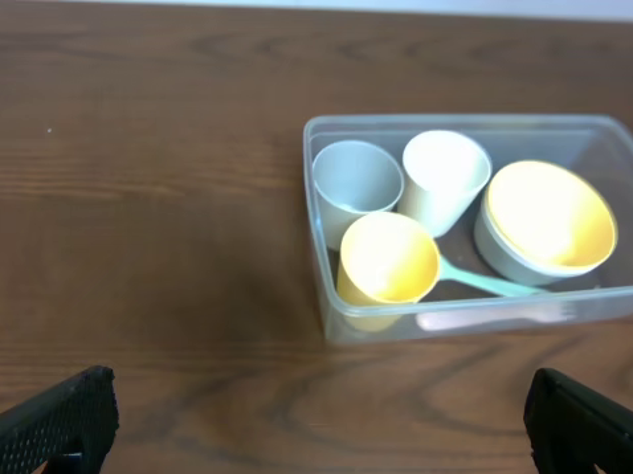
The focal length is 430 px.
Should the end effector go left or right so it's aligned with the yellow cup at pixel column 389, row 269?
right
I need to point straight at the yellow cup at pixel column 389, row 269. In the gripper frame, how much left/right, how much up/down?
right by 2.3 inches / down by 4.0 inches
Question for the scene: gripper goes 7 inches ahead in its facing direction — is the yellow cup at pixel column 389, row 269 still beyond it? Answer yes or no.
yes
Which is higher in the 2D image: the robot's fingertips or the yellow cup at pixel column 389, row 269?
the yellow cup at pixel column 389, row 269
